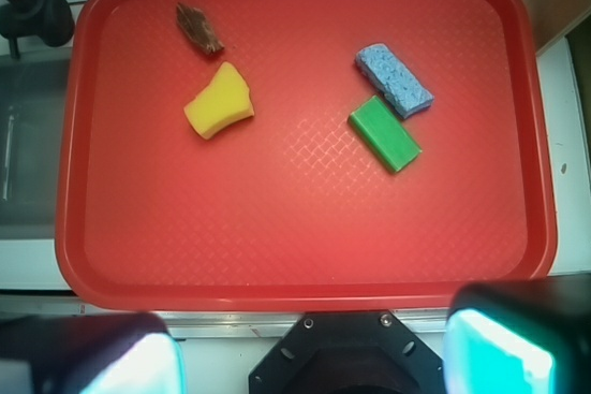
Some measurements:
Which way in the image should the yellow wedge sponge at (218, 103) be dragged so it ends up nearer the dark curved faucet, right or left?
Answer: Left
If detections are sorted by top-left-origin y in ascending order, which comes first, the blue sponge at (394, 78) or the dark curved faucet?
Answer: The dark curved faucet
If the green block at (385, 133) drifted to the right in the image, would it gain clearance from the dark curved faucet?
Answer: Yes
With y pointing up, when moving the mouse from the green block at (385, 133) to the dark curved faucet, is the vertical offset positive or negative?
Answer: Positive
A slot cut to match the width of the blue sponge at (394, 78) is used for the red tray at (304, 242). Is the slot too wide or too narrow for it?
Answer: Too narrow
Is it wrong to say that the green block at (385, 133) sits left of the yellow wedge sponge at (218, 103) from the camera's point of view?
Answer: Yes
